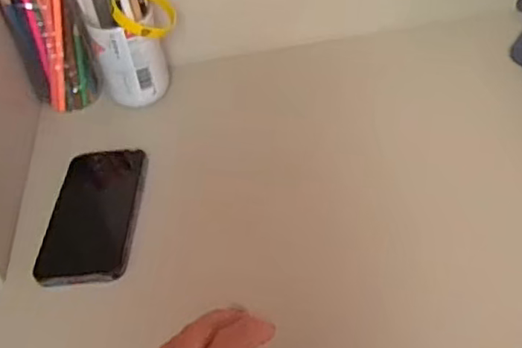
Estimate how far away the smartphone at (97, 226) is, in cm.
52.9
